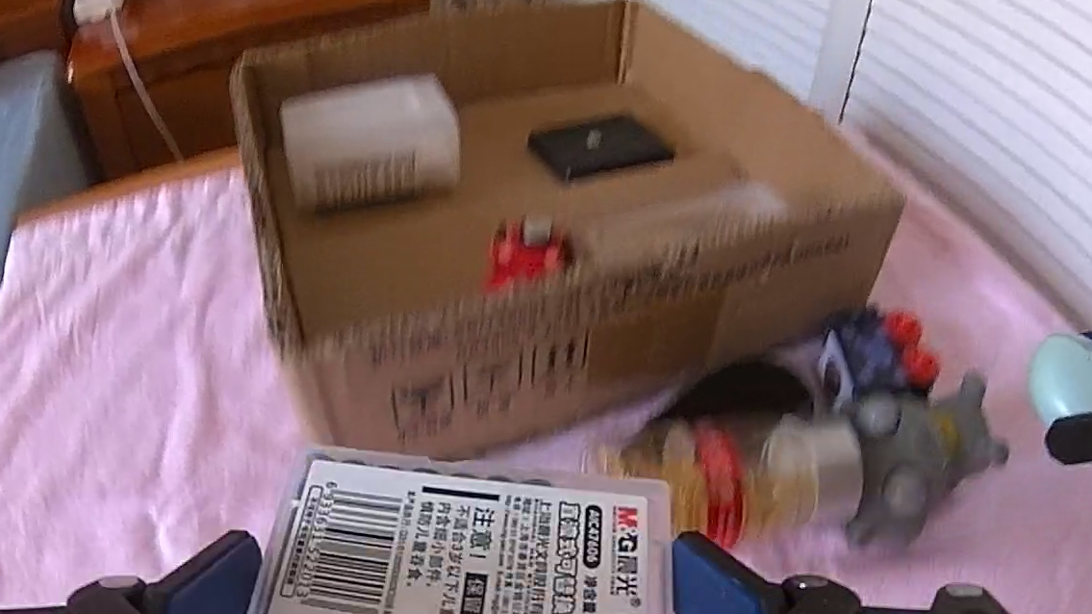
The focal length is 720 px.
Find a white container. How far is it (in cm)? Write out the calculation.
Pixel: (369, 154)
Endpoints: (286, 158), (459, 127)
Size in the image = √((459 - 286)² + (158 - 127)²) = 176 px
True size ≈ 8.3 cm
Distance from the camera = focal length × true size / size in the image = 720 × 8.3 / 176 = 34.0 cm
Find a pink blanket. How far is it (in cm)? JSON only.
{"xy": [110, 380], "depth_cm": 29.4}
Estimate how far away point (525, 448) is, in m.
0.266
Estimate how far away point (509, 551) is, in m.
0.141
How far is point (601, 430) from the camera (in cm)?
27.0
